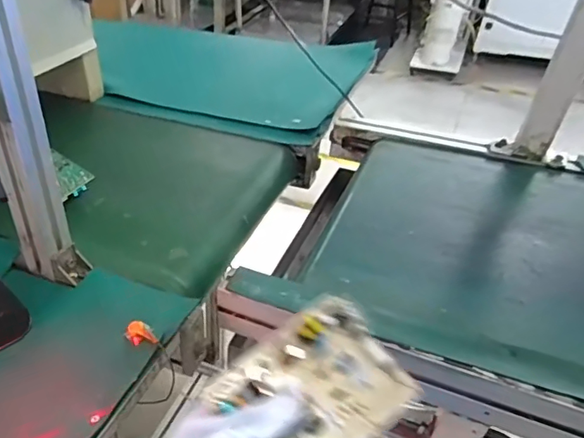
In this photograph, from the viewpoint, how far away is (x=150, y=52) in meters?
1.284

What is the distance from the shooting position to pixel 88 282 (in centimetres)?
53.2

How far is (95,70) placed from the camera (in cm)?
91.8

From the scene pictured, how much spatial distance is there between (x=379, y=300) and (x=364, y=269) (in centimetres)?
4.8

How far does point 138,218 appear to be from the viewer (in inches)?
25.66

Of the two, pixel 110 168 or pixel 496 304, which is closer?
pixel 496 304

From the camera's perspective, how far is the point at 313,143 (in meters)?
0.857

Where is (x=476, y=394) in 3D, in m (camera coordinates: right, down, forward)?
(0.166, 0.163, 0.468)

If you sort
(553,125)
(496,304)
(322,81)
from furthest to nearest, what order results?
1. (322,81)
2. (553,125)
3. (496,304)

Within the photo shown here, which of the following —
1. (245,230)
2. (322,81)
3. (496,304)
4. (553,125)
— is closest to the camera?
(496,304)

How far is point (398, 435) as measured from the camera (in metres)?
0.557

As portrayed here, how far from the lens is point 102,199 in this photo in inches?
26.34

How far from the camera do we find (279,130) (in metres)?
0.874

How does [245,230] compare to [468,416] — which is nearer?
[468,416]

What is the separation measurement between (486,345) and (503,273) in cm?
13.9

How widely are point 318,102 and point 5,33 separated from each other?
22.13 inches

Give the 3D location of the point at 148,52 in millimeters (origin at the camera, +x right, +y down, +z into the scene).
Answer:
(-369, -412, 1278)

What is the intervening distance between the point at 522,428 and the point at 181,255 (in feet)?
1.305

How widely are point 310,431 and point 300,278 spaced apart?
23.9 centimetres

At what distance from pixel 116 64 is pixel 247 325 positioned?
2.900ft

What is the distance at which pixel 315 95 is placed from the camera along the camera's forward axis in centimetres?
90.7

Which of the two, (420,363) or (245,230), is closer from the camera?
(420,363)

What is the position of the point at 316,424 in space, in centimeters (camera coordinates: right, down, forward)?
(1.7, 14.4, 33.7)
